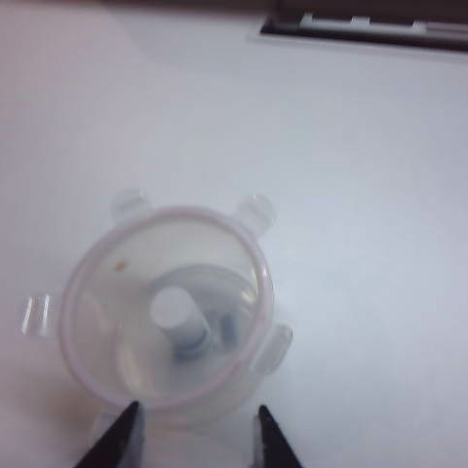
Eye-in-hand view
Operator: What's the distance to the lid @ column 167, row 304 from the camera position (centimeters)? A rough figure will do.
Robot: Around 32 centimeters
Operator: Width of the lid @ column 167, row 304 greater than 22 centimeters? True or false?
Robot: False
